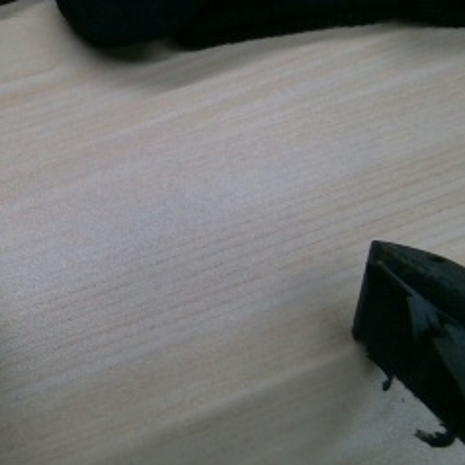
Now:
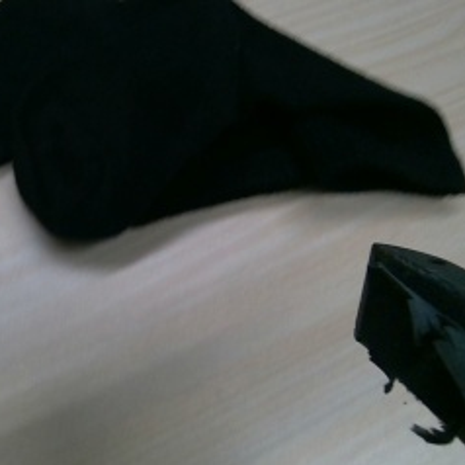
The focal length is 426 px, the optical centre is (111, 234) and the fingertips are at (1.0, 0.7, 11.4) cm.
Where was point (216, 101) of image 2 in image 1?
out of view
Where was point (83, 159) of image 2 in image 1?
out of view
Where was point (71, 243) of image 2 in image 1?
[115, 60]
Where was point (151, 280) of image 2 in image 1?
[207, 101]
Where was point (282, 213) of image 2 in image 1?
[370, 44]
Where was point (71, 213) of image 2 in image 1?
[115, 22]
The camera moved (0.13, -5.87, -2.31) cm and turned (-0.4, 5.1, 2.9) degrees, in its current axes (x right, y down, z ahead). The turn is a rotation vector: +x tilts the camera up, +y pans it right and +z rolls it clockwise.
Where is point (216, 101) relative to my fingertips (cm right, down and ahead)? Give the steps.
Same point in image 1: out of view, so can't triangulate
Depth ≈ 18.4 cm
Right of the camera = (x − centre x) × depth / focal length = (216 − 111) × 18.4 / 426 = 4.5 cm
Down from the camera = (y − centre y) × depth / focal length = (101 − 234) × 18.4 / 426 = -5.7 cm
From the fingertips = (right, down, depth) − fingertips = (4.5, -5.7, 18.4) − (1.0, 0.7, 11.4) = (3.5, -6.4, 7.0) cm
If I closed now, would that point be between the fingertips? no
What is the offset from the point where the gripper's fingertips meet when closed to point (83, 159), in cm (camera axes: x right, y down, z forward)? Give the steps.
Same point in image 1: out of view, so can't triangulate
Depth ≈ 16.9 cm
Right of the camera = (x − centre x) × depth / focal length = (83 − 111) × 16.9 / 426 = -1.1 cm
Down from the camera = (y − centre y) × depth / focal length = (159 − 234) × 16.9 / 426 = -3.0 cm
From the fingertips = (right, down, depth) − fingertips = (-1.1, -3.0, 16.9) − (1.0, 0.7, 11.4) = (-2.1, -3.7, 5.5) cm
If I closed now, would that point be between the fingertips? no
